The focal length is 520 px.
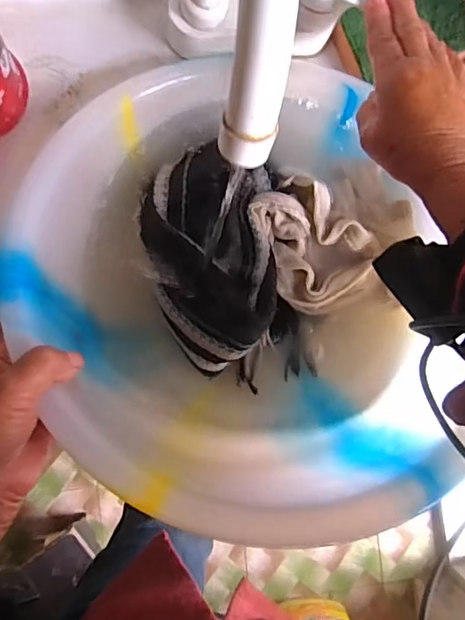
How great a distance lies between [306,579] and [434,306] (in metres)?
1.055

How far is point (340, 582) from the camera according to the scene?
4.097 feet

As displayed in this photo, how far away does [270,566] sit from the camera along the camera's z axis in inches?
46.49

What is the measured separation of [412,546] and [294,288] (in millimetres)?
1039

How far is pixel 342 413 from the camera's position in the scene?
43.3cm

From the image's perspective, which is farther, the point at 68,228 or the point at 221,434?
the point at 221,434

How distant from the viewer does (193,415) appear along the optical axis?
0.419 metres

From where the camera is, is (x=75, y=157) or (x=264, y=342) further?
(x=264, y=342)

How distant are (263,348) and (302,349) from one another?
0.108ft

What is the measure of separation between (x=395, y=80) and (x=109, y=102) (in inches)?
7.92

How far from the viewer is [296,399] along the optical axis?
0.434 metres

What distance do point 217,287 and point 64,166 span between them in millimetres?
140

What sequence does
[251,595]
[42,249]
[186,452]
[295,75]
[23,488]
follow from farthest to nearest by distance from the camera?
[251,595] → [295,75] → [186,452] → [42,249] → [23,488]

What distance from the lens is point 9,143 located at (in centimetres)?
40.6

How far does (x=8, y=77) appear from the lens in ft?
1.216

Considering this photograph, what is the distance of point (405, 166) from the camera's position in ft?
1.112

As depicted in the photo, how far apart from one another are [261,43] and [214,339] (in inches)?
10.02

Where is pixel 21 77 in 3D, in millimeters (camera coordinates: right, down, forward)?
(-166, -184, 405)

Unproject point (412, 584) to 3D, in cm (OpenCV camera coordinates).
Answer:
(41.4, 63.0, 121.4)

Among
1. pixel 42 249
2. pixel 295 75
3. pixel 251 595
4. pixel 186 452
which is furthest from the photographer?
pixel 251 595

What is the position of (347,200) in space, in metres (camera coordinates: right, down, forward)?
(0.107, -0.103, 0.476)

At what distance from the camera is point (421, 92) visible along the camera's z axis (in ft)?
1.060

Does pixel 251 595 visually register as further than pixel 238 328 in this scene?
Yes
